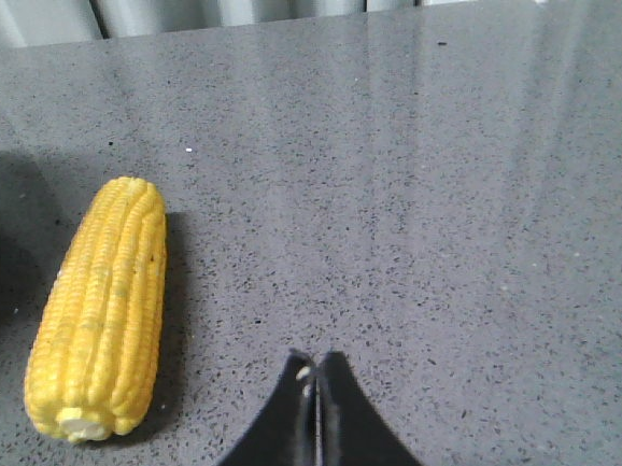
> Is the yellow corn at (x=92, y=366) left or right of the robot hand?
Left!
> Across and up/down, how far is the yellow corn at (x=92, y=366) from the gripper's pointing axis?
It's 0.087 m left and 0.046 m down.
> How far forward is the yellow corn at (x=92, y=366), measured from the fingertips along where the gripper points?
0.081 m along the approach axis.
